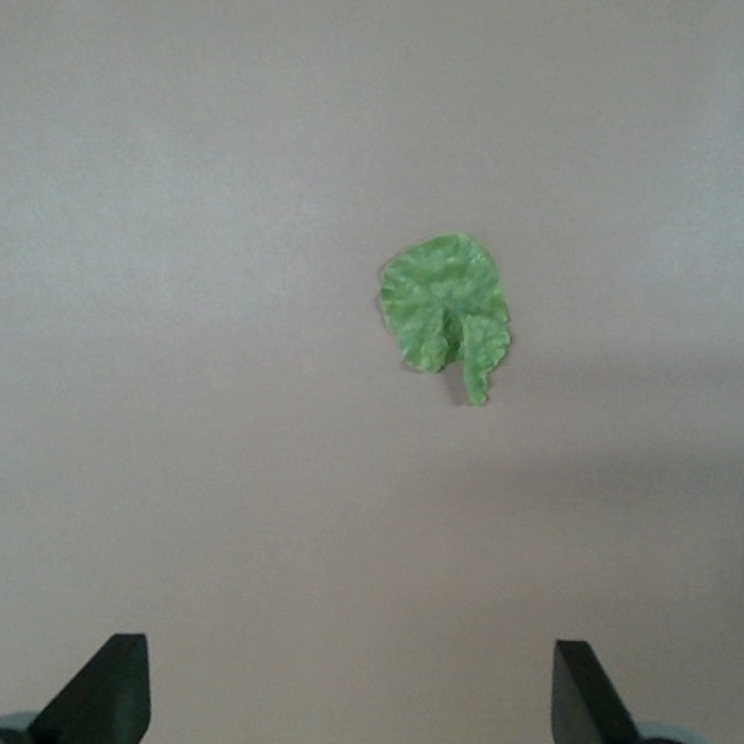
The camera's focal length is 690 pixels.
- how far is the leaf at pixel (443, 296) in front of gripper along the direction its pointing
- 16.7 in.
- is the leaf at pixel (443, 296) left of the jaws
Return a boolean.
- False
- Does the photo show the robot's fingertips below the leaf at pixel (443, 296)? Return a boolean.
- True.
